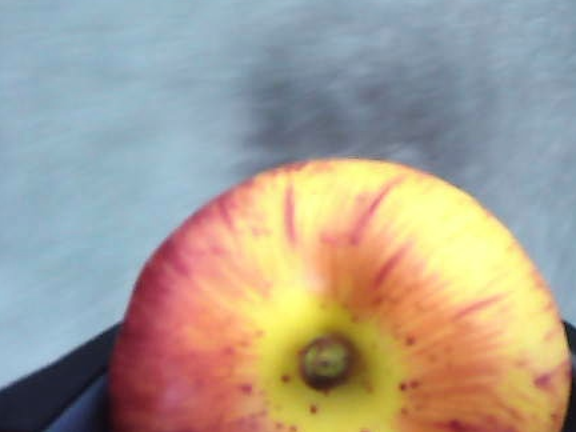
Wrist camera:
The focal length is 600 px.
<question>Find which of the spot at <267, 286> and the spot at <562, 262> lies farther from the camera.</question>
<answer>spot at <562, 262></answer>
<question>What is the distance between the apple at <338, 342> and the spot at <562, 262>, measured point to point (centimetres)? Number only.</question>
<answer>8.8</answer>
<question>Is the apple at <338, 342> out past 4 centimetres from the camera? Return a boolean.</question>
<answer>True</answer>
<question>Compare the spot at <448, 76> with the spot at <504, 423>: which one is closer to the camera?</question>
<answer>spot at <504, 423></answer>
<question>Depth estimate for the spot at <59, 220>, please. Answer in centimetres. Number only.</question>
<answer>17.2</answer>
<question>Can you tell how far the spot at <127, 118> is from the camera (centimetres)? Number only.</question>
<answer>16.7</answer>
